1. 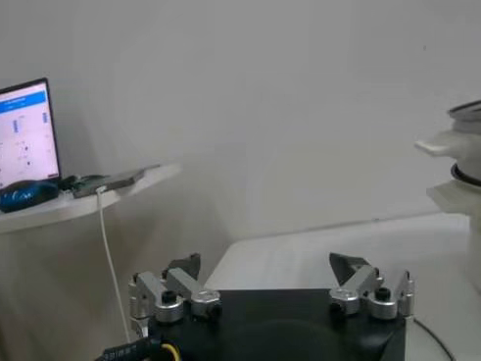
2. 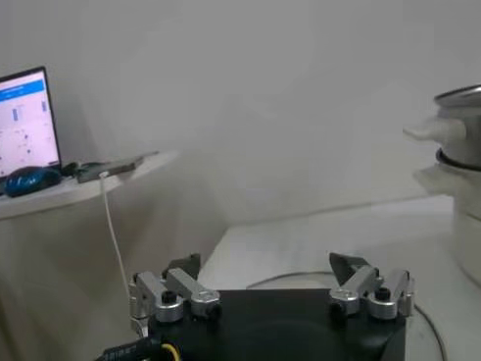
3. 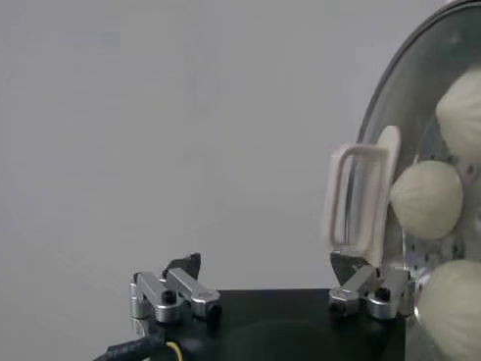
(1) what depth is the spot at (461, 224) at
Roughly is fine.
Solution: The camera is 0.28 meters from the spot at (461, 224).
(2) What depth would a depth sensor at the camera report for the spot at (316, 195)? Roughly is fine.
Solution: 0.58 meters or so.
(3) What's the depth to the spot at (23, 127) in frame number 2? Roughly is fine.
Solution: 0.75 meters, roughly.
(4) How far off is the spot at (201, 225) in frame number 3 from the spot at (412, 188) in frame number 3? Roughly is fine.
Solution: Roughly 0.38 meters in a straight line.
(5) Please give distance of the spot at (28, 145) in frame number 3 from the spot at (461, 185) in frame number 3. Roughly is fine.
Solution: Approximately 0.66 meters.
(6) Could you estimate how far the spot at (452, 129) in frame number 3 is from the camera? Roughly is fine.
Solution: Its depth is about 0.25 meters.
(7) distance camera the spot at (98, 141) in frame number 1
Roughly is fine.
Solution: 0.81 meters or so.
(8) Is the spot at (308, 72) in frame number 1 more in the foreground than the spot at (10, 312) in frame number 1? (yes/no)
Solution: Yes
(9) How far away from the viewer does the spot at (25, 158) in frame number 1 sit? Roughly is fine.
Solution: About 0.73 meters from the camera.
